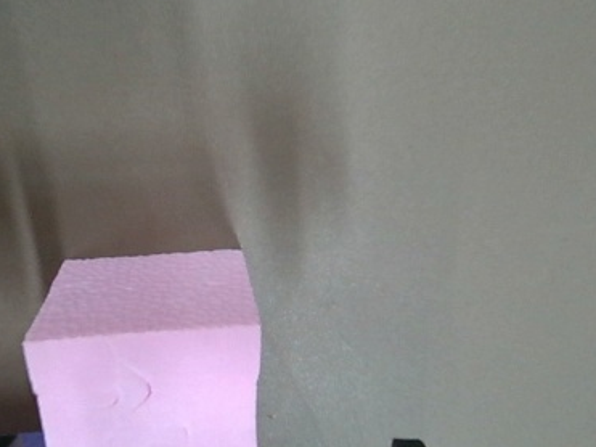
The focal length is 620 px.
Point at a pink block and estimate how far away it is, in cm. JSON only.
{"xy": [142, 344], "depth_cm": 15.2}
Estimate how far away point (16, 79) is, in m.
0.188
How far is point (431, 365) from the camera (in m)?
0.232
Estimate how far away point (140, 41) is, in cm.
18.8
